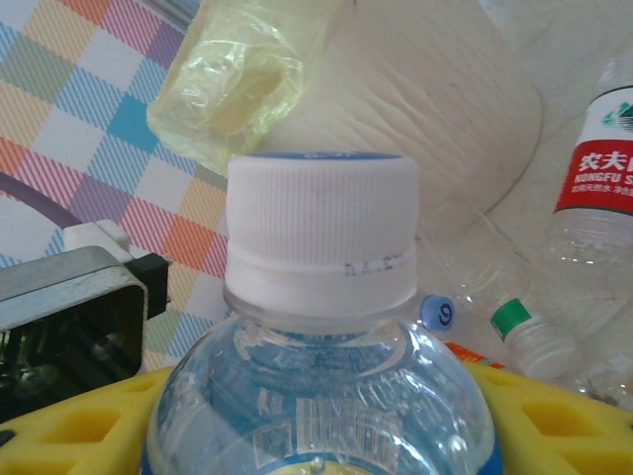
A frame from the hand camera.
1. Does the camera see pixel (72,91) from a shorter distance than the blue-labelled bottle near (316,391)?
No
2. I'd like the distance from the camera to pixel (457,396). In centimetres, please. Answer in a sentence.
That's 7.1 cm.
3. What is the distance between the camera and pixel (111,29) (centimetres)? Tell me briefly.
Looks like 71.8 cm.
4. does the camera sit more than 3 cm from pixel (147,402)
Yes
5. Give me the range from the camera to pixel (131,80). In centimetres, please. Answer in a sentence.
Pixel (131,80) sits about 73.5 cm away.
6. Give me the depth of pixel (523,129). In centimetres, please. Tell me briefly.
Approximately 35.3 cm.
